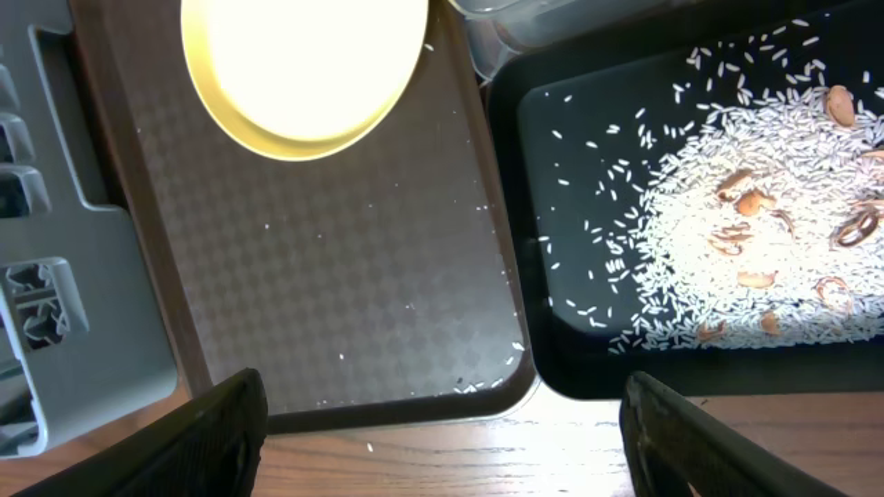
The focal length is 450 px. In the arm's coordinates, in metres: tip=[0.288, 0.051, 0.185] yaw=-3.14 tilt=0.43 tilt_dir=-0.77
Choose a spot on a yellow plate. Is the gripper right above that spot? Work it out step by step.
Yellow plate: at (301, 64)
Spot straight below the gripper: (537, 265)
Gap right in the picture ≈ -0.165 m
Gap up in the picture ≈ 0.130 m
Picture right, in the arm's axes = (cos(yaw), sin(yaw)) = (cos(-3.14), sin(-3.14)) = (-1.000, -0.002)
Picture up, in the arm's axes = (-sin(yaw), cos(yaw)) = (0.002, -1.000)
Move = gap right × picture right + gap up × picture up = -0.165 × (-1.000, -0.002) + 0.130 × (0.002, -1.000) = (0.165, -0.130) m
Goal = tip + move = (0.288, 0.051) + (0.165, -0.130) = (0.453, -0.079) m
Length of the move = √(0.165² + (-0.130)²) = 0.210 m
Lined up (within 0.02 m)? 0.210 ≥ 0.02, so no
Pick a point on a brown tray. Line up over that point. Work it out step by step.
Brown tray: at (333, 262)
Spot straight below the gripper: (537, 265)
Gap right in the picture ≈ -0.145 m
Gap up in the picture ≈ -0.008 m
Picture right, in the arm's axes = (cos(yaw), sin(yaw)) = (cos(-3.14), sin(-3.14)) = (-1.000, -0.002)
Picture up, in the arm's axes = (-sin(yaw), cos(yaw)) = (0.002, -1.000)
Move = gap right × picture right + gap up × picture up = -0.145 × (-1.000, -0.002) + (-0.008) × (0.002, -1.000) = (0.145, 0.008) m
Goal = tip + move = (0.288, 0.051) + (0.145, 0.008) = (0.433, 0.059) m
Length of the move = √(0.145² + 0.008²) = 0.145 m
Lined up before the move (within 0.02 m)? 0.145 ≥ 0.02, so no
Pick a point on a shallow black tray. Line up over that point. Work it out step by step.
Shallow black tray: at (615, 68)
Spot straight below the gripper: (537, 265)
Gap right in the picture ≈ 0.038 m
Gap up in the picture ≈ 0.113 m
Picture right, in the arm's axes = (cos(yaw), sin(yaw)) = (cos(-3.14), sin(-3.14)) = (-1.000, -0.002)
Picture up, in the arm's axes = (-sin(yaw), cos(yaw)) = (0.002, -1.000)
Move = gap right × picture right + gap up × picture up = 0.038 × (-1.000, -0.002) + 0.113 × (0.002, -1.000) = (-0.038, -0.113) m
Goal = tip + move = (0.288, 0.051) + (-0.038, -0.113) = (0.250, -0.062) m
Length of the move = √((-0.038)² + (-0.113)²) = 0.119 m
Lined up before the move (within 0.02 m)? 0.119 ≥ 0.02, so no
